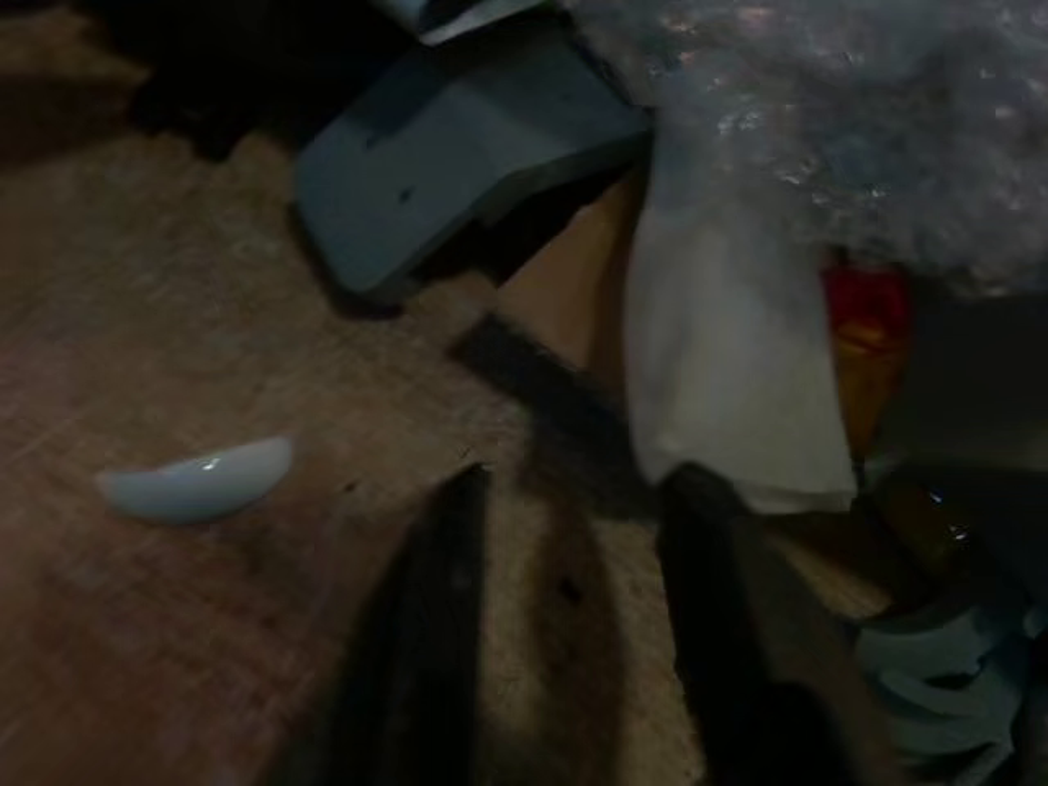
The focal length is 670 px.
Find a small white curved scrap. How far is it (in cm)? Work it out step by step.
Pixel: (194, 482)
Edge pixels: (193, 458), (206, 521)
Span in pixels = √((206 − 193)² + (521 − 458)²) = 64 px
Actual span ≈ 1.3 cm
Distance from the camera = focal length × actual span ÷ span in pixels = 670 × 1.3 ÷ 64 = 13.6 cm
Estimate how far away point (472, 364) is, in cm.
15.8
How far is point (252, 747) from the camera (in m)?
0.107
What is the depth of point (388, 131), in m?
0.142
